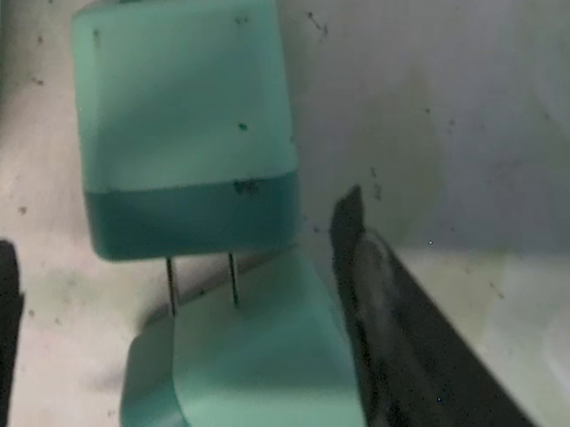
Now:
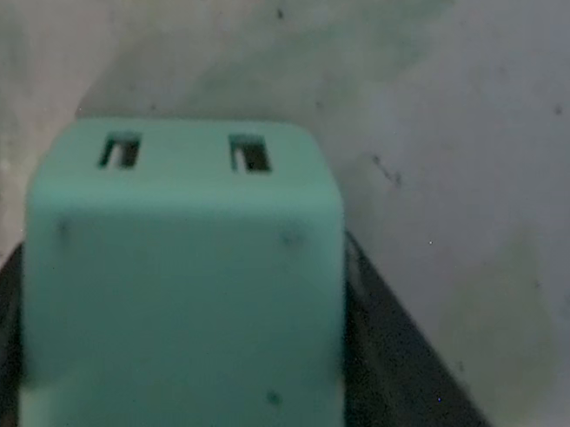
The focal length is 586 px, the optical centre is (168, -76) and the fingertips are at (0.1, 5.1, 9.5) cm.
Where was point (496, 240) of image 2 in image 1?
[397, 77]
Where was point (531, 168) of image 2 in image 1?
[421, 23]
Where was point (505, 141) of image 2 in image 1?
[402, 3]
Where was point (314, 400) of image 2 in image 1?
[269, 127]
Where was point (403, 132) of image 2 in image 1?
out of view
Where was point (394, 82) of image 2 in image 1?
out of view
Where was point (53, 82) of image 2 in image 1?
out of view
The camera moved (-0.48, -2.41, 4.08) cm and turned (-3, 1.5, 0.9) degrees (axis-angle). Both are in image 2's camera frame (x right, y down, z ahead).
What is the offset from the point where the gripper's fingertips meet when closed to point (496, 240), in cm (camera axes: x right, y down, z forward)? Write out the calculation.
In image 1: (397, 77)
Lens distortion: small
Without the rotation = (397, 77) rotated by (3, -1.5, -0.9) degrees = (379, 40)
Shift in y = 40 − 240 = -200 px
Pixels from centre = 40 − (-76) = 116 px
Depth = (focal length × move down − pixels from centre × move ahead) ÷ shift = (586 × (-2.41) − 116 × 4.08) ÷ (-200) = (-1412.26 − 473.28) ÷ (-200) = -1885.54 ÷ (-200) = 9.4 cm
Right of the camera ≈ 5.3 cm
Down from the camera ≈ 4.7 cm
From the fingertips = (right, down, depth) − fingertips = (5.3, 4.7, 9.4) − (0.1, 5.1, 9.5) = (5.2, -0.4, -0.1) cm
Between the fingers? no
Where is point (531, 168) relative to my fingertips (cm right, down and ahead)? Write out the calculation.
In image 1: (421, 23)
Lens distortion: small
Without the rotation = (421, 23) rotated by (3, -1.5, -0.9) degrees = (403, -13)
Shift in y = -13 − 168 = -181 px
Pixels from centre = -13 − (-76) = 63 px
Depth = (focal length × move down − pixels from centre × move ahead) ÷ shift = (586 × (-2.41) − 63 × 4.08) ÷ (-181) = (-1412.26 − 257.04) ÷ (-181) = -1669.3 ÷ (-181) = 9.2 cm
Right of the camera ≈ 5.7 cm
Down from the camera ≈ 3.6 cm
From the fingertips = (right, down, depth) − fingertips = (5.7, 3.6, 9.2) − (0.1, 5.1, 9.5) = (5.6, -1.5, -0.3) cm
Between the fingers? no
